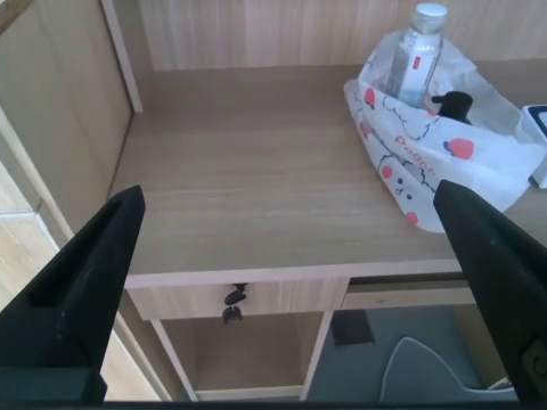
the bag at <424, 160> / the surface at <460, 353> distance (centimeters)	80.3
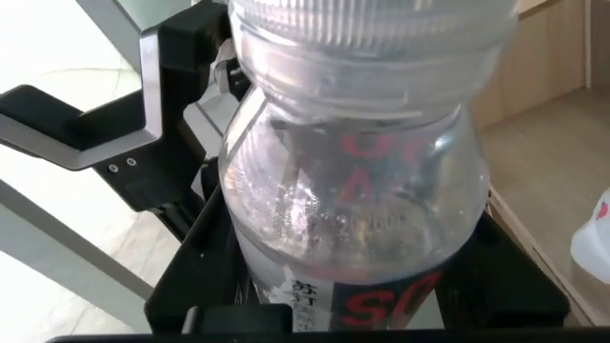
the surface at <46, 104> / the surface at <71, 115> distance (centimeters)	2.0
